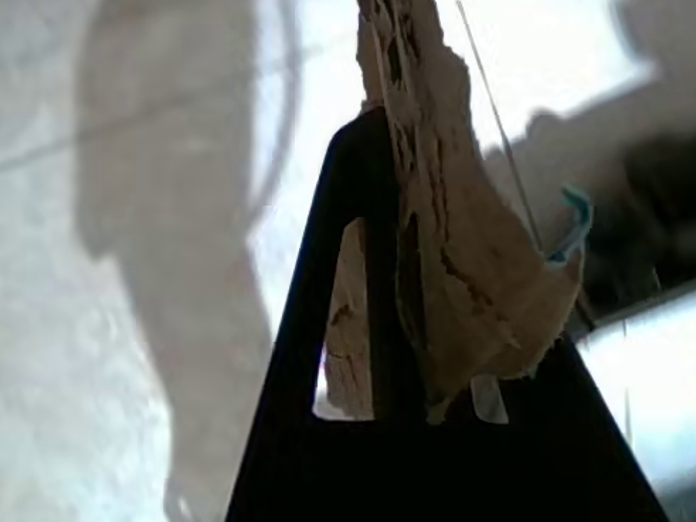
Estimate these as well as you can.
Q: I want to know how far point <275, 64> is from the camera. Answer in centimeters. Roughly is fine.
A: 68 centimeters
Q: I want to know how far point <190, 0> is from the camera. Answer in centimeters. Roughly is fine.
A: 66 centimeters
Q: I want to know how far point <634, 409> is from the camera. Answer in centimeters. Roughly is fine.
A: 47 centimeters
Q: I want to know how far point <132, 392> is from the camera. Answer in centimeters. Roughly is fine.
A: 76 centimeters
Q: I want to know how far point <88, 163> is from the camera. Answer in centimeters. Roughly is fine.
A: 70 centimeters
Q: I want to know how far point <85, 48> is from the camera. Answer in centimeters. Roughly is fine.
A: 67 centimeters
